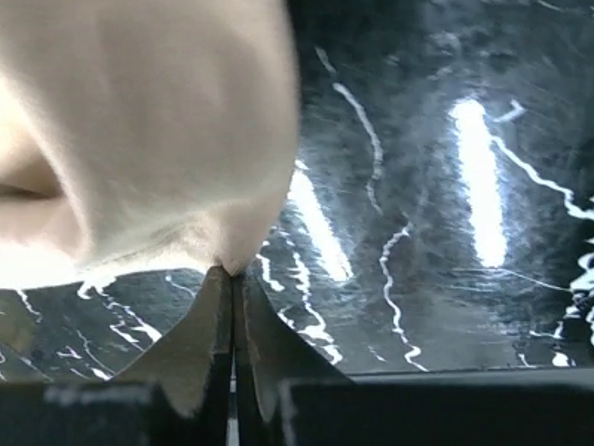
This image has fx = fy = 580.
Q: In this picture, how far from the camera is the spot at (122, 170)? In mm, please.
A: 118 millimeters
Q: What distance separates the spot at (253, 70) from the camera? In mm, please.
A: 114 millimeters
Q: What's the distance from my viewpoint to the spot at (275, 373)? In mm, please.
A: 82 millimeters
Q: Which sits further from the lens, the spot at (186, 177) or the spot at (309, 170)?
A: The spot at (309, 170)
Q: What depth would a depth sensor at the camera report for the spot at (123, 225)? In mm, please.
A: 124 millimeters
